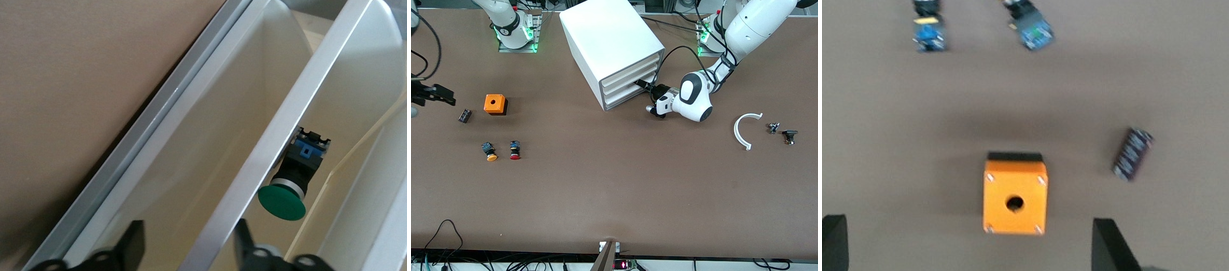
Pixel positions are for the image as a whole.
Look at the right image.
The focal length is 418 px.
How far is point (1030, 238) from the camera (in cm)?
57.2
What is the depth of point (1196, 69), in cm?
51.4
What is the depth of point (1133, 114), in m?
0.529
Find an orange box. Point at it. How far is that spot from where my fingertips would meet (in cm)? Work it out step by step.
Where the fingertips would meet: at (973, 228), depth: about 16.4 cm
Orange box: at (1015, 194), depth: about 48.8 cm
Ahead = object depth - fingertip depth = 48.8 - 16.4 = 32.4 cm
Right of the fingertips: about 2.7 cm
Down from the fingertips: about 7.8 cm
Distance = sqrt(ahead^2 + right^2 + down^2) = sqrt(32.4^2 + 2.7^2 + 7.8^2) = 33.4 cm
